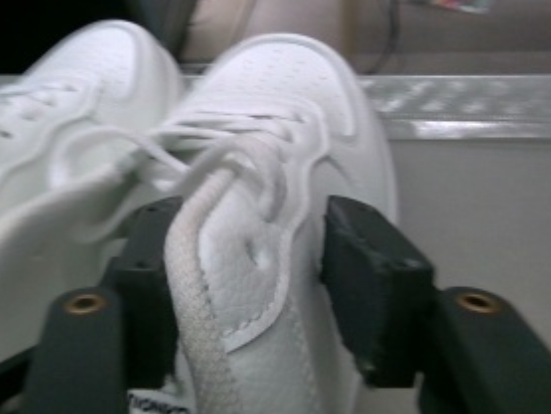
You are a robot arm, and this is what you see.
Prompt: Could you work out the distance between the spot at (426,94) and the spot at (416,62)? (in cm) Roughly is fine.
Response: Roughly 135 cm in a straight line.

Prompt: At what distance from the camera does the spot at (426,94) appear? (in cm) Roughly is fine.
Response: Approximately 23 cm.

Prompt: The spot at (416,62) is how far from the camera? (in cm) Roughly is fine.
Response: It's roughly 147 cm from the lens.

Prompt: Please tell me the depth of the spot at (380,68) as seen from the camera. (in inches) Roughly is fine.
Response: About 58 in.

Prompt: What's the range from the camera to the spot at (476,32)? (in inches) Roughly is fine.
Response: That's 59 in.

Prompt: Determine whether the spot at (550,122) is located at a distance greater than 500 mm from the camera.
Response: Nope

